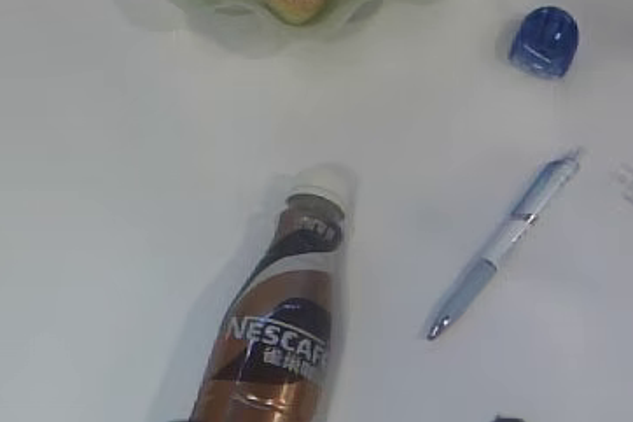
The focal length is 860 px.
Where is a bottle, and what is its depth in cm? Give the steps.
Position in the image: (270, 358)
Edge pixels: (231, 307), (331, 339)
Apparent size = sqrt((331 - 231)**2 + (339 - 307)**2) = 105 px
Actual size ~ 5.2 cm
Depth = focal length * actual size / apparent size = 860 * 5.2 / 105 = 42.6 cm
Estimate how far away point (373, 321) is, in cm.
47.1
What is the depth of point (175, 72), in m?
0.51
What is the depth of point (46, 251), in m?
0.47
